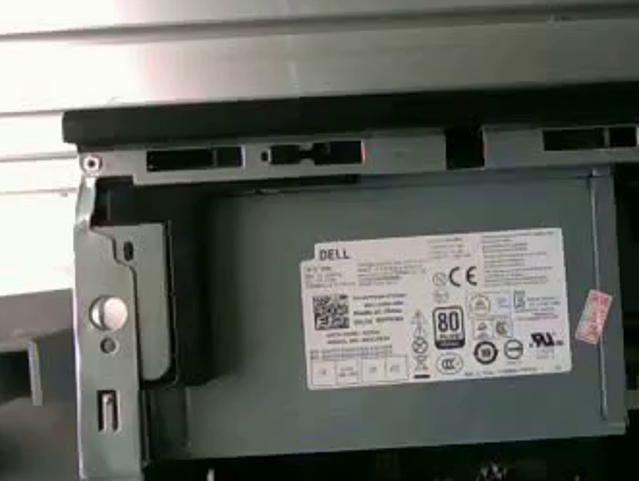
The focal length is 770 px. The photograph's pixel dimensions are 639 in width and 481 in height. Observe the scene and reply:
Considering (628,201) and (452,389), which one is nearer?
(452,389)

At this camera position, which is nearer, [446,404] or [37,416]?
[446,404]

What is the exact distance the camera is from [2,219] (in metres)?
0.401

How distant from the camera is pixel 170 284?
219mm

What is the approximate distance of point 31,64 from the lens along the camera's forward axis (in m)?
0.399

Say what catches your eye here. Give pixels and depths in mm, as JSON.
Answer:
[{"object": "power supply", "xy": [385, 321], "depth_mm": 224}]

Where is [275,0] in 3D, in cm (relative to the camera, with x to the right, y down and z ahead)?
(-2.2, -12.0, 38.5)

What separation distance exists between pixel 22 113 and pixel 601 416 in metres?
0.315

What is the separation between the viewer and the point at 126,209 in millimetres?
221

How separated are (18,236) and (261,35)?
15.6 centimetres

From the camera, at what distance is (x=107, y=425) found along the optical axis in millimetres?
219

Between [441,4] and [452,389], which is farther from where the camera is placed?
[441,4]

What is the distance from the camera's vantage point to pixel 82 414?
220 millimetres

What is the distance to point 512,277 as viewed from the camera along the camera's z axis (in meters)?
0.220

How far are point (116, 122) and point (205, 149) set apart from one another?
0.98 inches

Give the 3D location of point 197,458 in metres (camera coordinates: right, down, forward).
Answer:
(-0.034, 0.063, 0.230)

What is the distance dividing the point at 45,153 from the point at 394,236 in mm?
239

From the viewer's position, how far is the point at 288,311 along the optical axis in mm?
227
